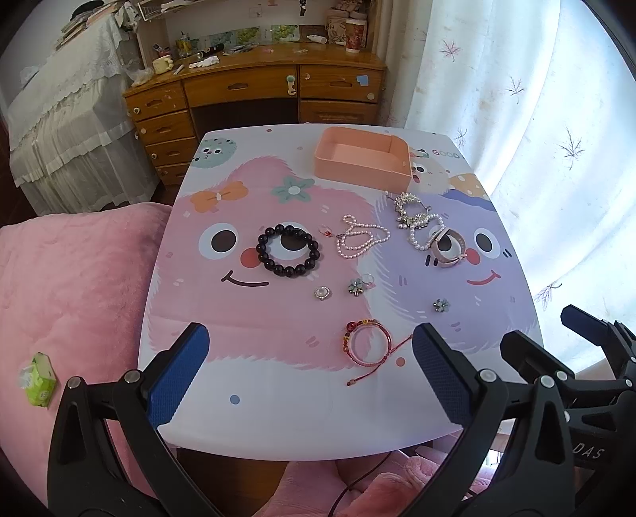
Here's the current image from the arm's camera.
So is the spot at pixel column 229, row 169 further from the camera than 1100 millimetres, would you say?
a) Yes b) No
b)
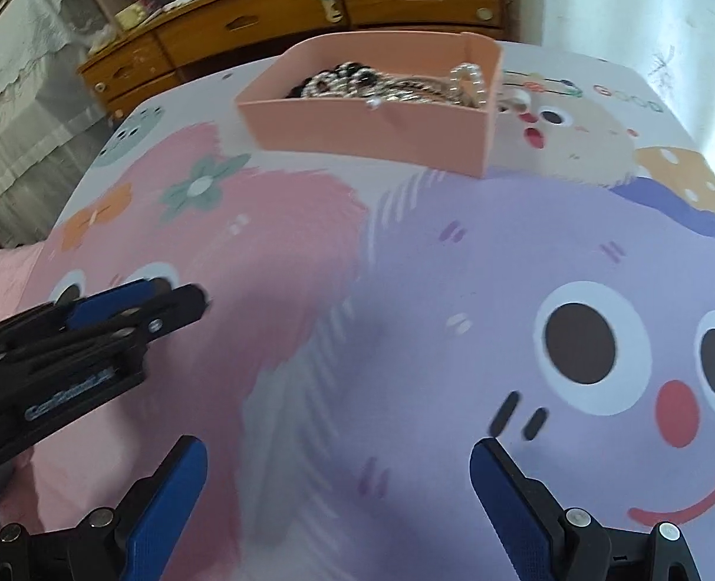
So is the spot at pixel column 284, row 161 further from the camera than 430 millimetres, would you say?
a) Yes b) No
b)
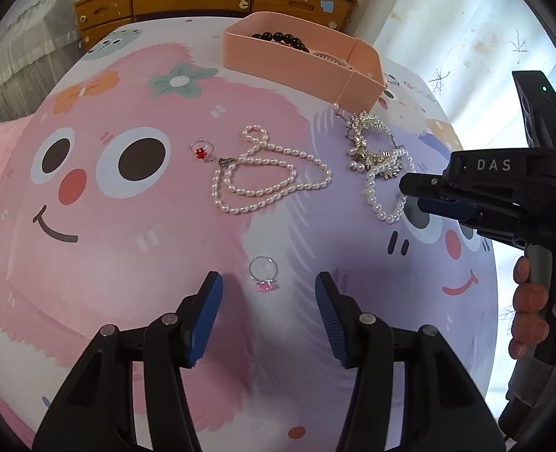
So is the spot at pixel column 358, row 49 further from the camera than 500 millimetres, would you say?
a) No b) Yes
a)
